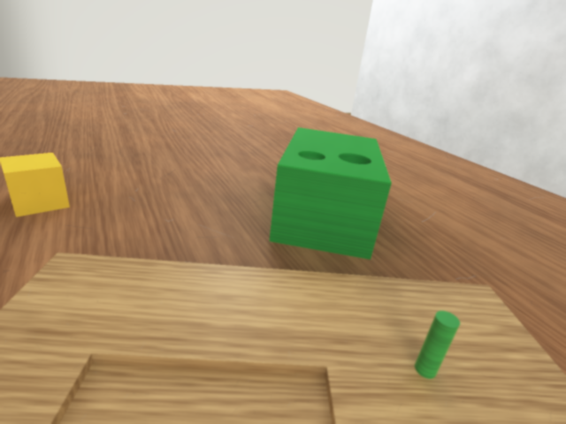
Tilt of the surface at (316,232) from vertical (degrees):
0
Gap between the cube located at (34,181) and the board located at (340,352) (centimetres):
7.8
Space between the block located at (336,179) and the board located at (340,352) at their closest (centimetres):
3.8
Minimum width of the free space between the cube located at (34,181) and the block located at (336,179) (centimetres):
13.7
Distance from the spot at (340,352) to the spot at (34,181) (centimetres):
20.7
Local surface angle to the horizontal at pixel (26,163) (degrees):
0
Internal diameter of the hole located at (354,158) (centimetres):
2.2
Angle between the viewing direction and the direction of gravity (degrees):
63
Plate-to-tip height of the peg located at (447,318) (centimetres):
2.5
